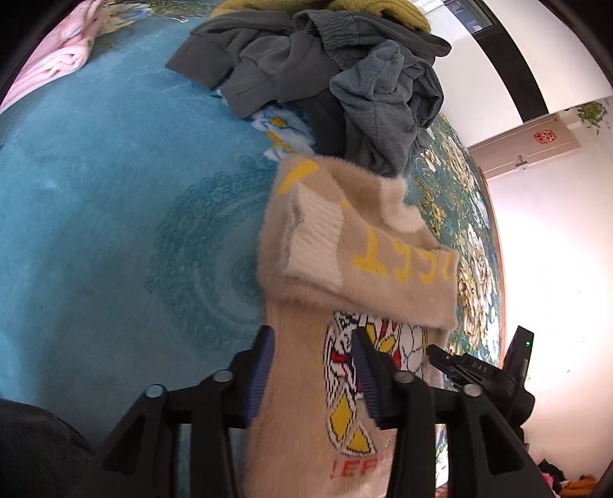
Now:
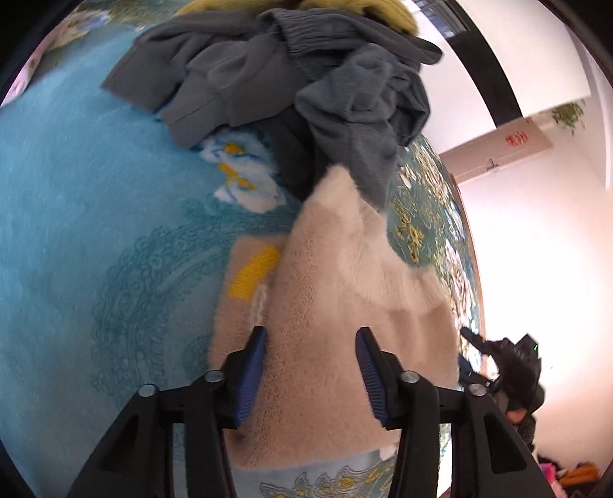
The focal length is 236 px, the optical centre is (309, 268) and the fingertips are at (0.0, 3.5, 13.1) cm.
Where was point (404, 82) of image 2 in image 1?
[419, 72]
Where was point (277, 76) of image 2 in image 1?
[315, 64]
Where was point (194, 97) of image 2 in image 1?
[249, 79]
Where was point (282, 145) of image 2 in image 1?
[318, 122]
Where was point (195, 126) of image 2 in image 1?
[249, 101]
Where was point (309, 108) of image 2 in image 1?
[341, 91]
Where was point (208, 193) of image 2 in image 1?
[259, 152]
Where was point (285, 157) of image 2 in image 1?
[320, 131]
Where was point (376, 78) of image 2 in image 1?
[393, 68]
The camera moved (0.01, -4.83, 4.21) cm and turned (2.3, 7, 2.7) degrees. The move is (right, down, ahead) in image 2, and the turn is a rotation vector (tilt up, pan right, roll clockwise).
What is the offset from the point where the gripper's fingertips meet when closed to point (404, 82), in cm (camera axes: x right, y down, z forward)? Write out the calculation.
Same point in image 1: (419, 72)
Lens distortion: too large to triangulate
Estimated depth ≈ 17.5 cm
Right of the camera ≈ 10.1 cm
Down from the camera ≈ -19.6 cm
From the fingertips = (right, down, depth) - fingertips = (10.1, -19.6, 17.5) - (0.0, 3.5, 13.1) = (10.1, -23.1, 4.4) cm
If I closed now, would that point be between the fingertips? no
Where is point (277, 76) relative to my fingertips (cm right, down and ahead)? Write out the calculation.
Same point in image 1: (315, 64)
Lens distortion: too large to triangulate
Estimated depth ≈ 15.8 cm
Right of the camera ≈ -2.9 cm
Down from the camera ≈ -17.4 cm
From the fingertips = (right, down, depth) - fingertips = (-2.9, -17.4, 15.8) - (0.0, 3.5, 13.1) = (-2.9, -20.9, 2.7) cm
If I closed now, would that point be between the fingertips? no
